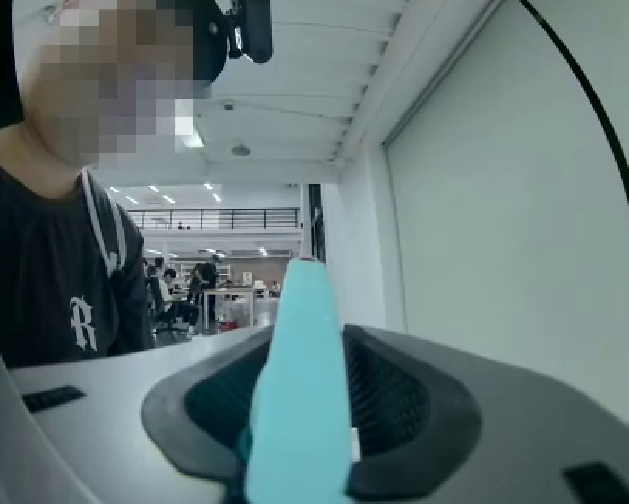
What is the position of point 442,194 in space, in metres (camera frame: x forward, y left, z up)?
(1.513, -0.924, 0.392)

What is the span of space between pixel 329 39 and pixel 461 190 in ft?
4.718

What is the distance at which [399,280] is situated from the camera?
87.97 inches

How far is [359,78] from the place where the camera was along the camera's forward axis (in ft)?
5.516

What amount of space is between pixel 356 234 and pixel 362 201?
1.542 ft

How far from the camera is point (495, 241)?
1.121 meters

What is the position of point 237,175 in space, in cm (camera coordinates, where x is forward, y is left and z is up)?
(318.0, 114.3, 110.6)

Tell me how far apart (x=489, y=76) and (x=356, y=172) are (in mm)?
1847

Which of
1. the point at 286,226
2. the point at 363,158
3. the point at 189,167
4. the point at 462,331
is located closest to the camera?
the point at 462,331

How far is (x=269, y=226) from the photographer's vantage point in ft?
16.300

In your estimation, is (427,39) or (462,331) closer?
(427,39)

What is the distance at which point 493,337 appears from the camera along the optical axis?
116.5 centimetres

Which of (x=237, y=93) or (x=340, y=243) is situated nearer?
(x=237, y=93)

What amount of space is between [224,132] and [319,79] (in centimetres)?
128.0

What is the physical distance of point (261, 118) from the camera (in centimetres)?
216.7

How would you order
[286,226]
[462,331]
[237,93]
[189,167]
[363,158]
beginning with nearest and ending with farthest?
1. [462,331]
2. [237,93]
3. [363,158]
4. [189,167]
5. [286,226]

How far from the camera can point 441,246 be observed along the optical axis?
1.606 meters

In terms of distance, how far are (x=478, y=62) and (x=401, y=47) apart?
22.01 inches

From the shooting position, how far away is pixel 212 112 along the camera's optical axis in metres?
1.982

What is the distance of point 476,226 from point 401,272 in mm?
1055

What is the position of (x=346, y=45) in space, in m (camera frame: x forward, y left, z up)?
(1.335, -0.261, 1.542)

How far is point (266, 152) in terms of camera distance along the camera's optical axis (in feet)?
9.449
